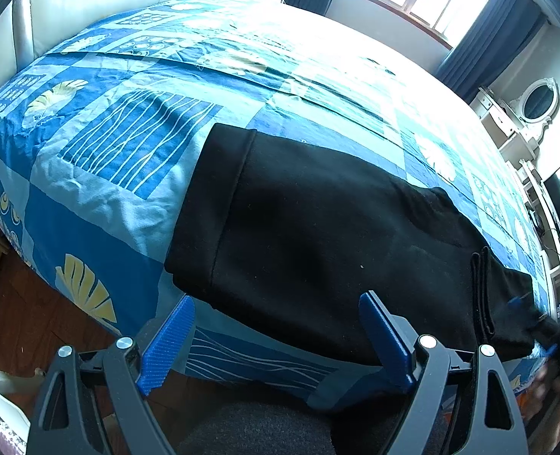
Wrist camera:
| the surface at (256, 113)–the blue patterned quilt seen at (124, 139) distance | 6.4 in. |
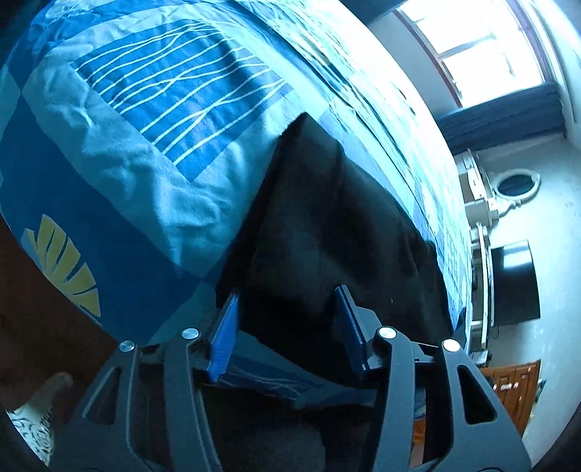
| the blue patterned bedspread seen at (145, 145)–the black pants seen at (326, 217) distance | 4.8 in. |
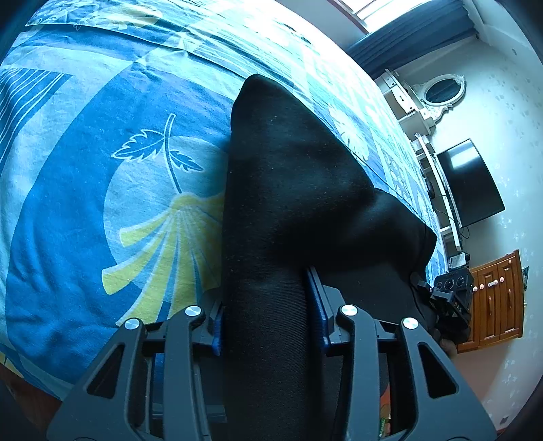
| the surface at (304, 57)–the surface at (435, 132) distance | 98.4 in. |
